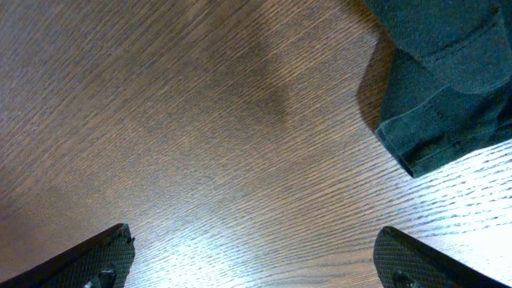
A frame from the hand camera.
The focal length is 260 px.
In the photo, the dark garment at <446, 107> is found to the right of the gripper.
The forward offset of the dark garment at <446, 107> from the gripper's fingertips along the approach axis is 2 in.
